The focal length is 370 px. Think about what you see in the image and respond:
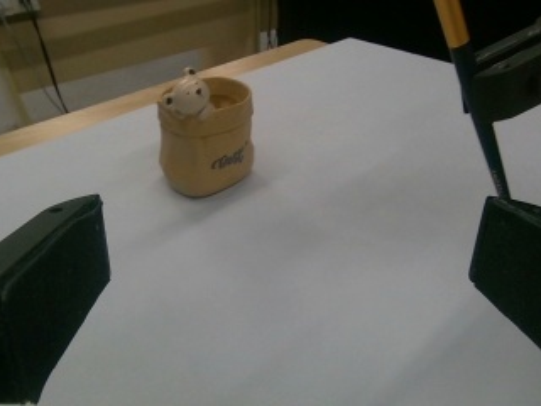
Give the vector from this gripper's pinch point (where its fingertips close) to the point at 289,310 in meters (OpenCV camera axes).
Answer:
(0.008, 0.066, 0.120)

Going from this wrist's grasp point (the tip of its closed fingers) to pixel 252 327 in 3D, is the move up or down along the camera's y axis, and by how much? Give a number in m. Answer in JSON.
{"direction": "down", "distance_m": 0.073}

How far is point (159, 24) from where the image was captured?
157.9cm

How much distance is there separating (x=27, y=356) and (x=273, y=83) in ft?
1.602

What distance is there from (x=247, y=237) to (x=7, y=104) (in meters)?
2.418

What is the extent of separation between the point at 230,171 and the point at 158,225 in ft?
0.245

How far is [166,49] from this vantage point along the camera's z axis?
1659 mm

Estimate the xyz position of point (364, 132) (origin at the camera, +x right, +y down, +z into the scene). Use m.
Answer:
(0.101, -0.076, 0.403)

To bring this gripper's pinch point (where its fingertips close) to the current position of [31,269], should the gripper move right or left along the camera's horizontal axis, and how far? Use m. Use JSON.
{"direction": "left", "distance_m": 0.045}

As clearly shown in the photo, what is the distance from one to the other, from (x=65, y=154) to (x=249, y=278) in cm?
25.1

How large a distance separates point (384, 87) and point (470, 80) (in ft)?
1.188

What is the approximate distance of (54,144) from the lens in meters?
0.382

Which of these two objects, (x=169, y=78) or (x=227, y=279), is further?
(x=169, y=78)

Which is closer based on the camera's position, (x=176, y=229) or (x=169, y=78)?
(x=176, y=229)

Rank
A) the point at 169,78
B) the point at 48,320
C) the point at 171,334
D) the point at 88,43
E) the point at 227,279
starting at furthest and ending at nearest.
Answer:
the point at 169,78
the point at 88,43
the point at 227,279
the point at 171,334
the point at 48,320

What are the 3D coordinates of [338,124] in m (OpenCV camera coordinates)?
(0.076, -0.089, 0.419)

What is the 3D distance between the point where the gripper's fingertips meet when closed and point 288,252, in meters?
0.161

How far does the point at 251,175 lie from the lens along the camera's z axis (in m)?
0.343

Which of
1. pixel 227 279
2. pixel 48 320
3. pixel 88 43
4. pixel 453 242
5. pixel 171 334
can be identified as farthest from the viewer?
pixel 88 43

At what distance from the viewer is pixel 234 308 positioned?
232mm

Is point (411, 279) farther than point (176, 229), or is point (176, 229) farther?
point (176, 229)

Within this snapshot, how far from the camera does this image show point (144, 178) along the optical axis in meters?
0.337

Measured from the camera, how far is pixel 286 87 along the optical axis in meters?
0.500

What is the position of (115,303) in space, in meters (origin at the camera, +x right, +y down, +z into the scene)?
(-0.101, 0.065, 0.232)

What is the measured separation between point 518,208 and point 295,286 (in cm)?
17.8

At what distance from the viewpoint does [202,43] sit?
1764 mm

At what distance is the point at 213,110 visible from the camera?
0.273m
